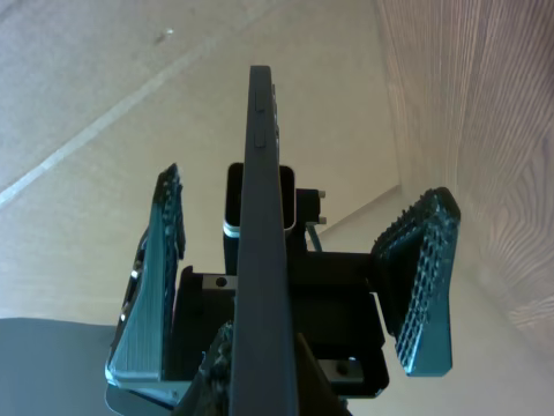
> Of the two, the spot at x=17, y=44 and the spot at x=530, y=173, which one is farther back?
The spot at x=530, y=173
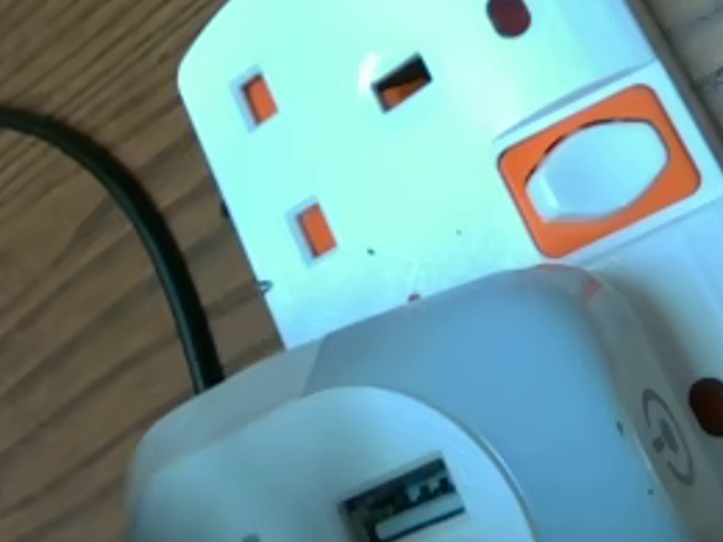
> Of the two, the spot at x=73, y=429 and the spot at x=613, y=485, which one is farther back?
The spot at x=73, y=429
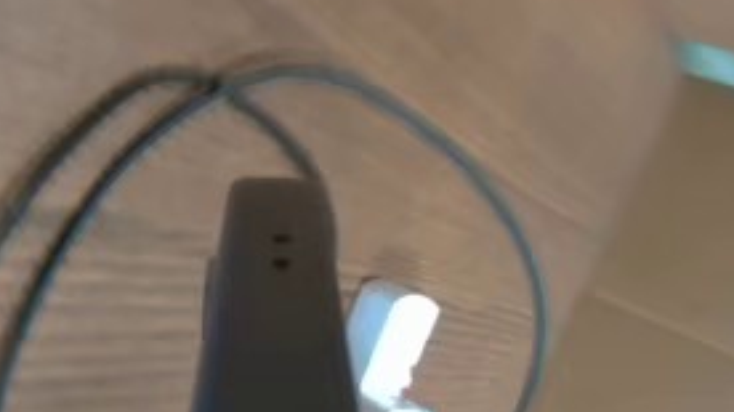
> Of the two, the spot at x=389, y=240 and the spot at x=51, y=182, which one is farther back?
The spot at x=389, y=240
